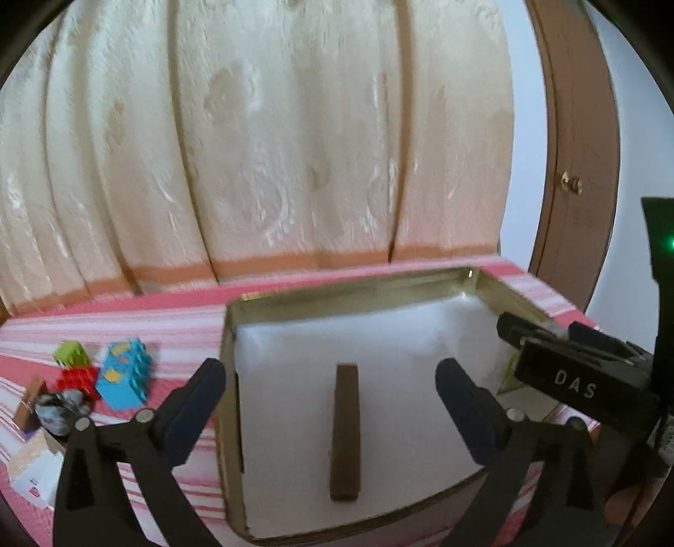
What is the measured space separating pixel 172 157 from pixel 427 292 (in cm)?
35.5

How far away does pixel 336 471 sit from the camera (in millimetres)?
112

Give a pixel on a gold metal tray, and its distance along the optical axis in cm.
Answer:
(349,290), 25.9 cm

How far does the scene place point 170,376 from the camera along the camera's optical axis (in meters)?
0.201

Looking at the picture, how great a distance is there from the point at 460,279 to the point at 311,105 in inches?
11.48

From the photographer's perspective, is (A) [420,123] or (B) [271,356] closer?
(B) [271,356]

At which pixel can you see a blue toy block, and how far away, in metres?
[124, 376], 0.155 metres

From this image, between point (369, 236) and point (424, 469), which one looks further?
point (369, 236)

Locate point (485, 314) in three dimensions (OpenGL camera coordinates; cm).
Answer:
(18.3, -3.2, -26.4)

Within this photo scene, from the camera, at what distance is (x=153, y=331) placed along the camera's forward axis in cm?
25.7

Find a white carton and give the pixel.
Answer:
(33,475)

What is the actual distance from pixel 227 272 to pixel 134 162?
21.6cm

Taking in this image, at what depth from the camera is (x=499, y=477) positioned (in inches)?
1.64

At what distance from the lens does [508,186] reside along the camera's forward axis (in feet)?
1.198

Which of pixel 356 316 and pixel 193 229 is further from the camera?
pixel 193 229

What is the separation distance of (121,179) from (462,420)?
1.432 feet

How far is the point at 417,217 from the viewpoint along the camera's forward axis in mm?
367

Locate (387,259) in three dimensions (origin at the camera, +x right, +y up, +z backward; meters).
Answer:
(0.093, 0.045, -0.403)

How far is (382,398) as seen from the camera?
0.602ft

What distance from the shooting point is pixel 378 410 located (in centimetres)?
17.4

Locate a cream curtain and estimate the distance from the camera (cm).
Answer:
(274, 147), 27.7 cm

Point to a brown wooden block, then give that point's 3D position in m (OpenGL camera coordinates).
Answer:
(346, 433), at (0.009, -0.085, -0.133)
